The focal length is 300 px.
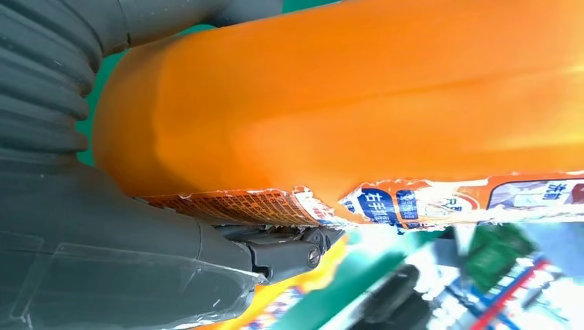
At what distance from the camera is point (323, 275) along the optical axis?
0.404 m

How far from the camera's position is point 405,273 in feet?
2.348

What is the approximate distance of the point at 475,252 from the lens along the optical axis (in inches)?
90.56

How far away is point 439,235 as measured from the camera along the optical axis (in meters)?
0.746
